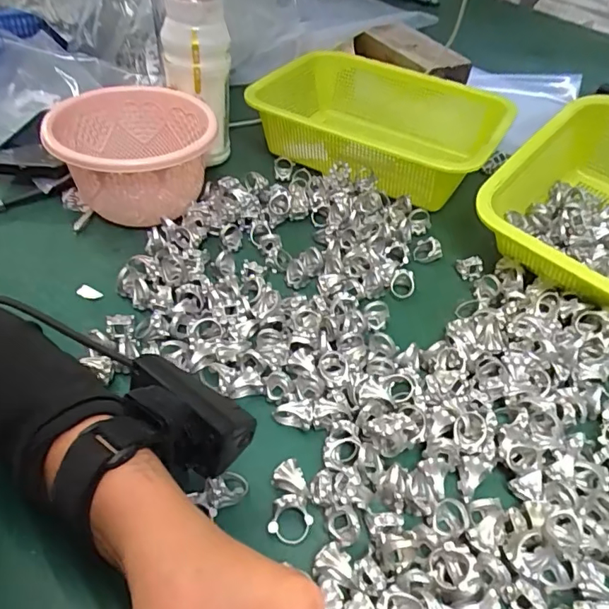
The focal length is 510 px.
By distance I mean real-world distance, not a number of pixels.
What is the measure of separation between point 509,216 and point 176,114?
33.6 centimetres

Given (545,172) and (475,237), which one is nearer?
(545,172)

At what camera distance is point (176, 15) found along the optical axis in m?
0.469

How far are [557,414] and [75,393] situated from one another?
1.012ft

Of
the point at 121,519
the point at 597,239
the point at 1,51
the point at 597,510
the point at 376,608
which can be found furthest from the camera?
the point at 1,51

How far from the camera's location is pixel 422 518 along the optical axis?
0.304 metres

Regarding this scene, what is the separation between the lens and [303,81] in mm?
634

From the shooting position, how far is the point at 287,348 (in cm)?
37.0

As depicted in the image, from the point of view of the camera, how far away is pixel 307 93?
0.642 m

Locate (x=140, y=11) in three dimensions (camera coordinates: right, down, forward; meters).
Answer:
(-0.198, -0.354, 0.616)

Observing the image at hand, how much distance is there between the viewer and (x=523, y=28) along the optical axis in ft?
3.392

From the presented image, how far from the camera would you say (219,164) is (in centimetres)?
58.4

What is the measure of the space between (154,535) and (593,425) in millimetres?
312

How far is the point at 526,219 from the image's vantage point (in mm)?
473

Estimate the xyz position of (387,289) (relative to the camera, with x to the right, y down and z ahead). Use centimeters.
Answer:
(7.4, -1.3, 45.2)

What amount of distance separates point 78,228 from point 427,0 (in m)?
0.905

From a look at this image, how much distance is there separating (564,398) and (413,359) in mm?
107

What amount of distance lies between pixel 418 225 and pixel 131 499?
39.5 cm

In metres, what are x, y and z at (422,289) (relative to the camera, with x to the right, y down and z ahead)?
(0.106, -0.014, 0.457)

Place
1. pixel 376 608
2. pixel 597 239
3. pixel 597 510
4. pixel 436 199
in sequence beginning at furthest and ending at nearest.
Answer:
pixel 436 199 > pixel 597 239 > pixel 597 510 > pixel 376 608

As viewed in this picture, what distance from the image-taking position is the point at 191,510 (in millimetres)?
206

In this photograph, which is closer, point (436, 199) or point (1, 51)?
point (436, 199)

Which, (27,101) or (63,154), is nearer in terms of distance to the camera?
(63,154)
